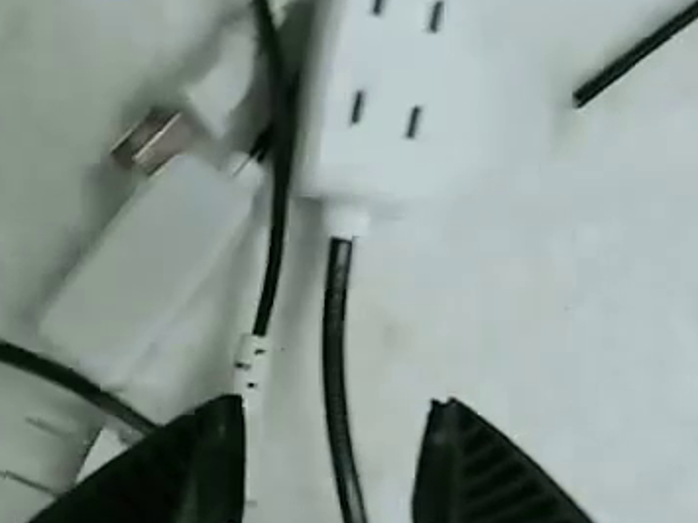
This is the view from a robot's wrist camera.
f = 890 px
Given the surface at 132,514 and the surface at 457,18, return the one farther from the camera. the surface at 457,18
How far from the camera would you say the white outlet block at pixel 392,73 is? 0.178 meters
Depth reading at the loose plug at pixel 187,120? 0.180 meters
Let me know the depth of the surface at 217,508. 0.125 meters
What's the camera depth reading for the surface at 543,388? 0.200 meters
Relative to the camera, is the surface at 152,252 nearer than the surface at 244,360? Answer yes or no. yes
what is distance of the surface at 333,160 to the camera 0.175 meters
